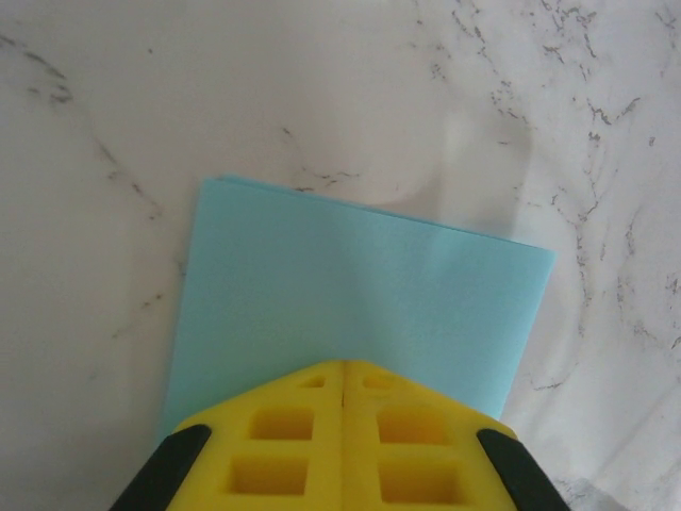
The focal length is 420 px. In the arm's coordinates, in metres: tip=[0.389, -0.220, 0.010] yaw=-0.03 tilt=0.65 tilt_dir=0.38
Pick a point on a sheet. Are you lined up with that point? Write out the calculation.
Sheet: at (362, 289)
Where the gripper would land if lowered vertically: (343, 383)
Error right in the image ≈ 0.002 m
Error up in the image ≈ 0.024 m
Image right, in the arm's axes = (cos(yaw), sin(yaw)) = (cos(-0.03), sin(-0.03)) = (1.000, -0.030)
Image up, in the arm's axes = (-sin(yaw), cos(yaw)) = (0.030, 1.000)
Move = error right * image right + error up * image up = 0.002 * (1.000, -0.030) + 0.024 * (0.030, 1.000) = (0.003, 0.024) m
New position = tip + move = (0.389, -0.220) + (0.003, 0.024) = (0.392, -0.196) m
Length of the move = sqrt(0.003^2 + 0.024^2) = 0.024 m
Lined up (within 0.02 m)? 0.024 >= 0.02, so no
